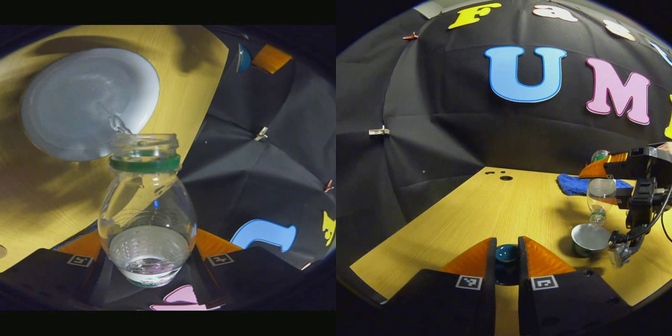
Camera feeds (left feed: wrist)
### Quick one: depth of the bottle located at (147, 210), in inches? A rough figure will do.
The range from the camera to the bottle located at (147, 210) is 3 inches.

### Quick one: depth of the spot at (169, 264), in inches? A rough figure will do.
The range from the camera to the spot at (169, 264) is 3 inches.

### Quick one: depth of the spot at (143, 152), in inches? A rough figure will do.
The range from the camera to the spot at (143, 152) is 3 inches.

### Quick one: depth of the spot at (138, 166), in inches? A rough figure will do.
The range from the camera to the spot at (138, 166) is 3 inches.

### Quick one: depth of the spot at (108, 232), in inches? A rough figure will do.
The range from the camera to the spot at (108, 232) is 3 inches.

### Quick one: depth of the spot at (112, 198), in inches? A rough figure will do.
The range from the camera to the spot at (112, 198) is 3 inches.

